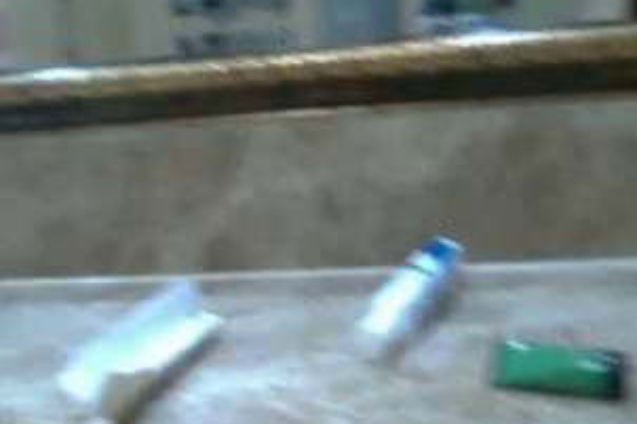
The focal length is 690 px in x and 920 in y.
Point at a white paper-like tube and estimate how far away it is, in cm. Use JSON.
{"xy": [144, 355], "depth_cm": 55.6}
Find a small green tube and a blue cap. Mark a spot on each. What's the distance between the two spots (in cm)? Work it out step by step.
Small green tube: pixel (560, 368), depth ≈ 50.5 cm
Blue cap: pixel (444, 249), depth ≈ 63.6 cm
Gap across the image ≈ 9.2 cm
Depth gap = 63.6 − 50.5 = 13.1 cm
Straight-line distance = √(gap across the image² + depth gap²) = √(9.2² + 13.1²) = 16.0 cm
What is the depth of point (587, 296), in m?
0.63
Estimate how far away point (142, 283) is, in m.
0.75
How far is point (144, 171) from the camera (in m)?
0.74
